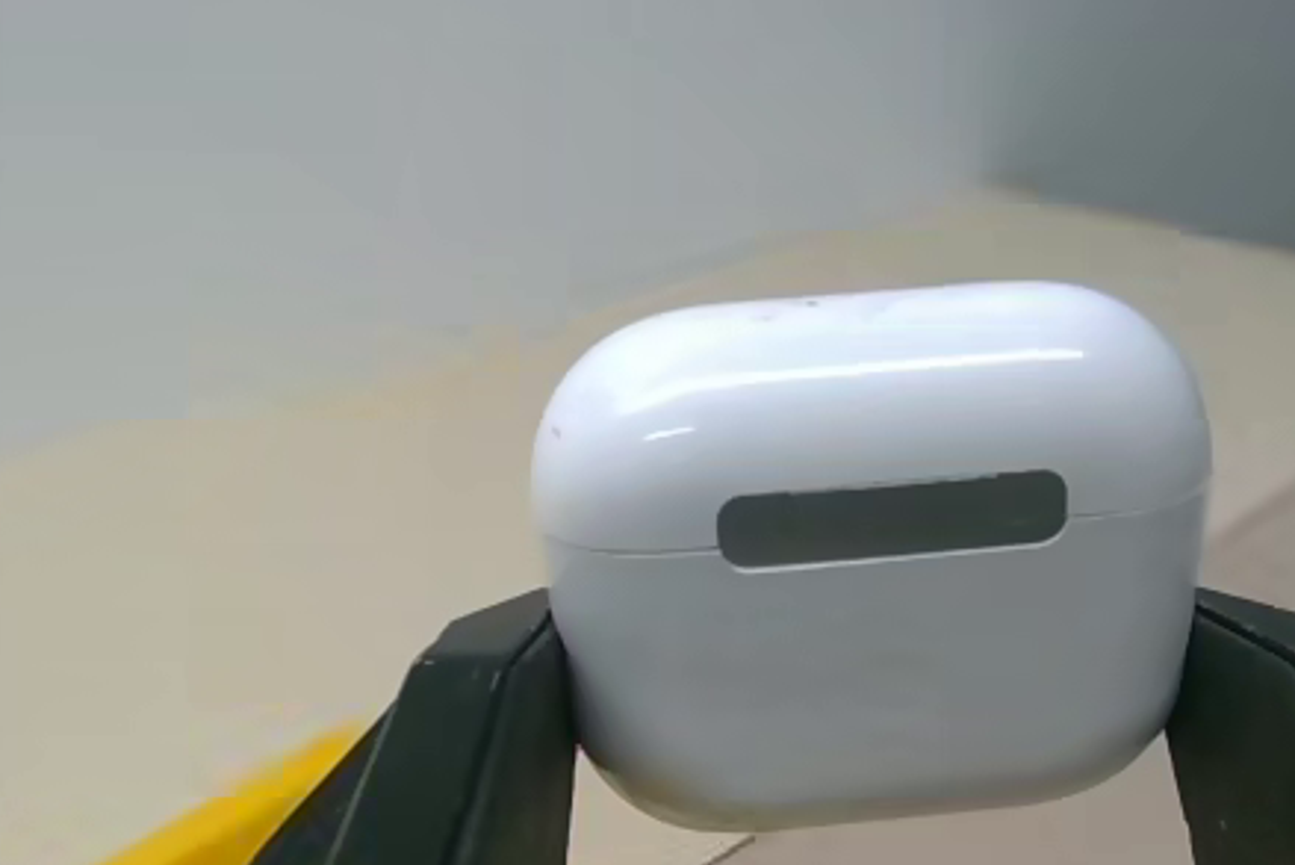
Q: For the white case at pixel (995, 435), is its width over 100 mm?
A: no
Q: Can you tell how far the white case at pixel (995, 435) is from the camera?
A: ~8 cm
